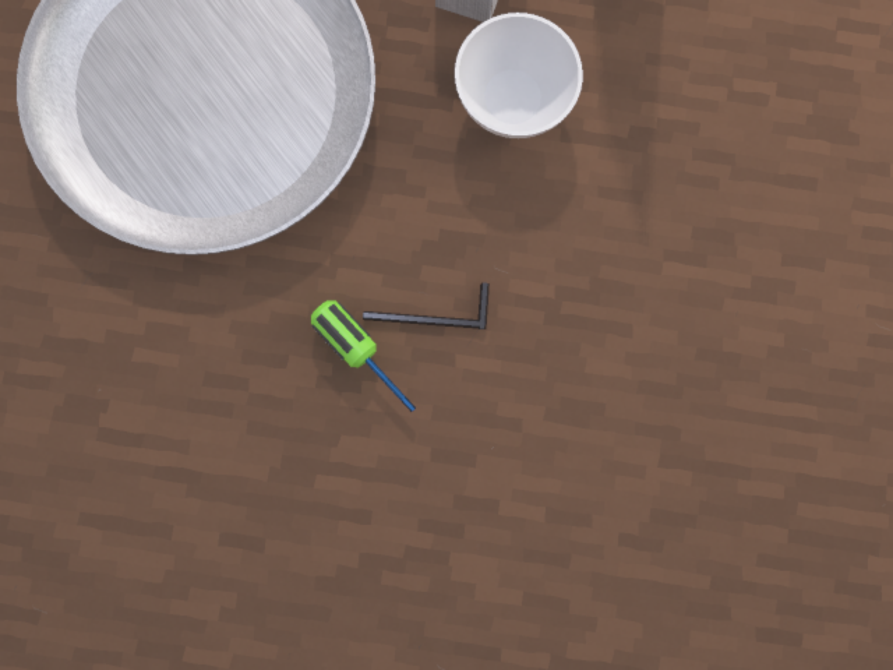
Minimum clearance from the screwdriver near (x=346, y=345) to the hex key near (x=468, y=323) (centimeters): 0.6
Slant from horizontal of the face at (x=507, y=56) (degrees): 50
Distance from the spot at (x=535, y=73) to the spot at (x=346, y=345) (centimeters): 22.6
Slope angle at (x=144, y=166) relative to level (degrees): 0
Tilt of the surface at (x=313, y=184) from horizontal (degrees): 23
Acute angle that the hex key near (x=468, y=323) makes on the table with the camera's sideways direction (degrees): 4
